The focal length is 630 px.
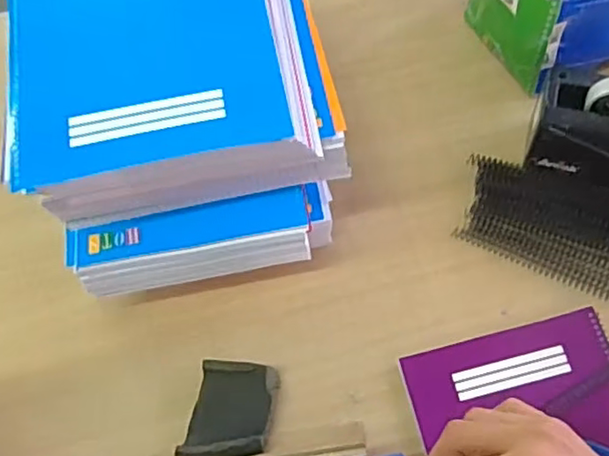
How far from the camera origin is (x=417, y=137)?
717 millimetres

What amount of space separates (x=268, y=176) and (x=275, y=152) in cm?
2.4

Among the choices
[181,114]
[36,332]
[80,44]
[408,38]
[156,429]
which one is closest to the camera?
[181,114]

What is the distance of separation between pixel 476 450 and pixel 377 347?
0.917 feet

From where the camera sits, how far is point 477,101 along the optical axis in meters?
0.734

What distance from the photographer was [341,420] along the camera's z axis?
57.8cm

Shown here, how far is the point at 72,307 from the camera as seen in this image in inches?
26.92

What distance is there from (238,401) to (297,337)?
0.298 feet

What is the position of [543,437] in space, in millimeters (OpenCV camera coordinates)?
(127, 111, 317)

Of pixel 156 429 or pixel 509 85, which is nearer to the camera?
pixel 156 429

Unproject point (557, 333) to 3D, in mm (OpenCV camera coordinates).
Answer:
(249, 104, 591)

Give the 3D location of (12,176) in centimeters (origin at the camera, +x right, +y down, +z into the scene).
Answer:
(-20.0, -3.4, 46.0)

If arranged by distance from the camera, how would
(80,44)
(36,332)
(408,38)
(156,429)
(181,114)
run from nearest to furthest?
(181,114) → (80,44) → (156,429) → (36,332) → (408,38)

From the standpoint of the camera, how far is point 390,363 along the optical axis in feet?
1.967

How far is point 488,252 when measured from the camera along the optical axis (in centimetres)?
64.5

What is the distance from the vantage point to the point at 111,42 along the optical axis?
0.524 meters

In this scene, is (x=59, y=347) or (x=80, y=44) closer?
(x=80, y=44)

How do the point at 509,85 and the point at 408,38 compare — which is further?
the point at 408,38

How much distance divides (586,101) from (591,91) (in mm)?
11

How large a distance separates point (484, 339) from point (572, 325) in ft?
0.289

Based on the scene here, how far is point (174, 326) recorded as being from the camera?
65.2cm

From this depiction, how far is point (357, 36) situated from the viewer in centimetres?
82.3

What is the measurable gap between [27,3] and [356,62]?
15.35 inches
